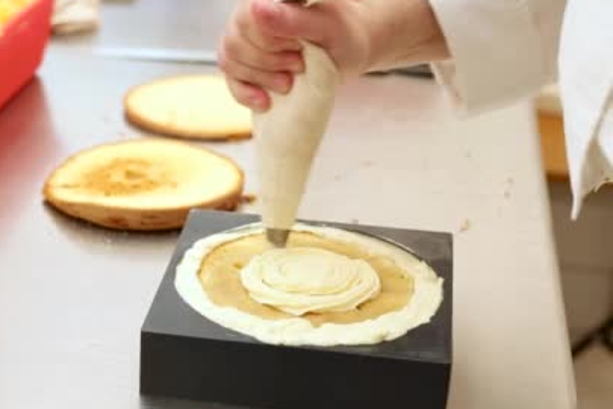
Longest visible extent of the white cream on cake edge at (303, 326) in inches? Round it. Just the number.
7
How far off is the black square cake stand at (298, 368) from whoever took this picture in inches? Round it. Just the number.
46
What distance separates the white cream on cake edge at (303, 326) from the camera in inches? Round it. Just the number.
46
